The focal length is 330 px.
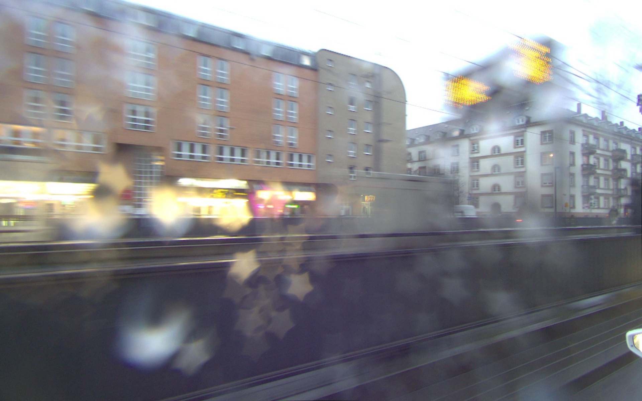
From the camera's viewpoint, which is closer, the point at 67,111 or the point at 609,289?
the point at 609,289

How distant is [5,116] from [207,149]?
14763mm

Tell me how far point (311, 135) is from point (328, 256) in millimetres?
29228

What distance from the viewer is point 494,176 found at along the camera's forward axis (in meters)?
56.6

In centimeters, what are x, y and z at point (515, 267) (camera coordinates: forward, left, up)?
(334, -195, -63)

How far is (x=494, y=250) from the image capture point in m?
3.24

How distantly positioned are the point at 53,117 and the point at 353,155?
28987mm

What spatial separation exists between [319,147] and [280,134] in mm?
4706

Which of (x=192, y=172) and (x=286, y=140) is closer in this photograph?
(x=192, y=172)

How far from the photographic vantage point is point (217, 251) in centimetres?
1056

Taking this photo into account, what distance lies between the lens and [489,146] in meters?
57.4

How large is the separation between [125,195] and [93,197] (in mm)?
2982

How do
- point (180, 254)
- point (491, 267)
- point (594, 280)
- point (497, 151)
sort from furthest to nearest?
point (497, 151) > point (180, 254) > point (594, 280) > point (491, 267)

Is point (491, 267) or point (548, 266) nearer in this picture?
point (491, 267)

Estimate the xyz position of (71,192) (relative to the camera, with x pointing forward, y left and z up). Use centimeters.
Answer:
(2659, 2039, 79)

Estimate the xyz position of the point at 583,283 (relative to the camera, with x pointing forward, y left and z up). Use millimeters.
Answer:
(4045, -3192, -957)

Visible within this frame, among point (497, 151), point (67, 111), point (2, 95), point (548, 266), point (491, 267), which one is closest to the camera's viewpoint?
point (491, 267)

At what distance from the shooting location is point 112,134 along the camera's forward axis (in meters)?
28.4

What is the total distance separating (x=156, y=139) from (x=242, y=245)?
943 inches

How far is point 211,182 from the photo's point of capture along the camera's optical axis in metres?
32.2

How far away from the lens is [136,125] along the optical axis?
3204cm

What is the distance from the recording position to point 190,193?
2655 centimetres

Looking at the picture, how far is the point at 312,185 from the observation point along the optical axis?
1508 inches
